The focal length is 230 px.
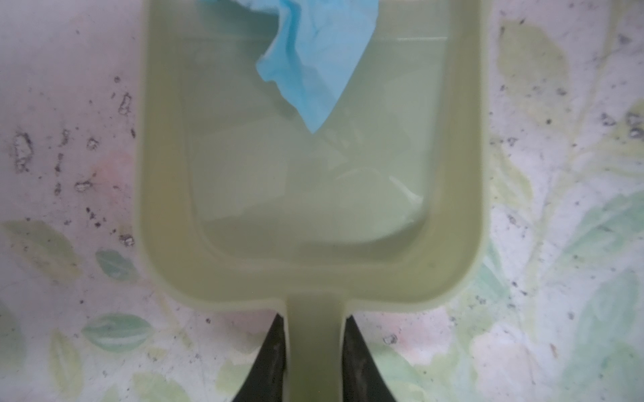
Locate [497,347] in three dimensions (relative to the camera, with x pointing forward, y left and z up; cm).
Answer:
(10.4, -8.5, -6.7)

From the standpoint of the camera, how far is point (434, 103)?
0.098 metres

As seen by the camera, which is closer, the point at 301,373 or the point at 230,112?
the point at 301,373

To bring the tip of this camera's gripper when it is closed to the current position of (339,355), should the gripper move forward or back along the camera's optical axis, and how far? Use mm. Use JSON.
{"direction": "back", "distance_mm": 17}

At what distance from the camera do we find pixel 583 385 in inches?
4.08

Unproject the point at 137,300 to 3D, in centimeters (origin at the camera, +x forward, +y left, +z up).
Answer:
(11.2, 8.7, -5.0)

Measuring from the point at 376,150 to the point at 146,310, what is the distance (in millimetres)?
132

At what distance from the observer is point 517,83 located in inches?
3.75

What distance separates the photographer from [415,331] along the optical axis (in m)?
0.106

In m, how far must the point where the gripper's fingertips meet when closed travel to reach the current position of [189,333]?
0.065

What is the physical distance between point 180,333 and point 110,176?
7.9cm

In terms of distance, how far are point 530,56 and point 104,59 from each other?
188 mm

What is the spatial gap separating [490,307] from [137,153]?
0.176 metres

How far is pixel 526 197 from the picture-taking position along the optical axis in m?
0.099

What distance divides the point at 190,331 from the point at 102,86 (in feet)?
0.384

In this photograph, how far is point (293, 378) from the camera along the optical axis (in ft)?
0.248

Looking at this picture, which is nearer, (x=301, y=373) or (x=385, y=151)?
(x=301, y=373)

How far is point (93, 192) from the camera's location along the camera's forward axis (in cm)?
10.9

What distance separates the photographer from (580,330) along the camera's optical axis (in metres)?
0.102

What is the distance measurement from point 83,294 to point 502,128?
0.692 ft

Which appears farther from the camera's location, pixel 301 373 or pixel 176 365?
pixel 176 365

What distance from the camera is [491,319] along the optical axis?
0.103m

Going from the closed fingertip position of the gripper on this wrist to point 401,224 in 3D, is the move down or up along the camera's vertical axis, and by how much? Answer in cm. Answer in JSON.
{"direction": "up", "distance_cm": 3.8}

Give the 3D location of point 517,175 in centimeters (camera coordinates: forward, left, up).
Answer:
(9.8, -8.8, 0.7)

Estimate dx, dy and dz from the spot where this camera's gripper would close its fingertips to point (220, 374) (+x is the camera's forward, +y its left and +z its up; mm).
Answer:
(19, 45, -33)
